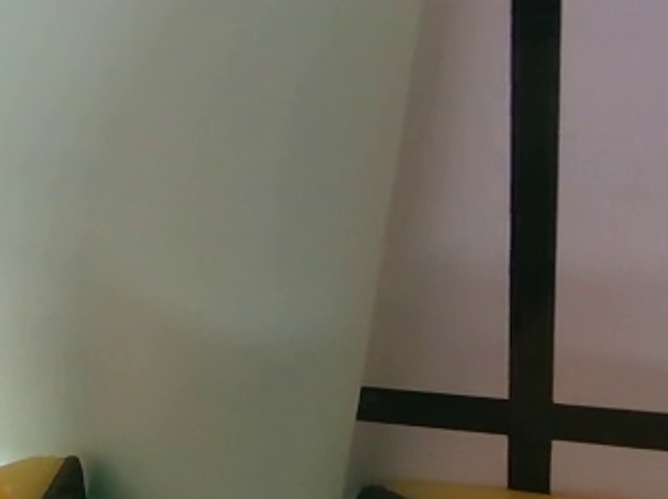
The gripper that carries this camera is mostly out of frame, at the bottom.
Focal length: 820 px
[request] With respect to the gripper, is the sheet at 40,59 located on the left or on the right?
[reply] Looks like left.
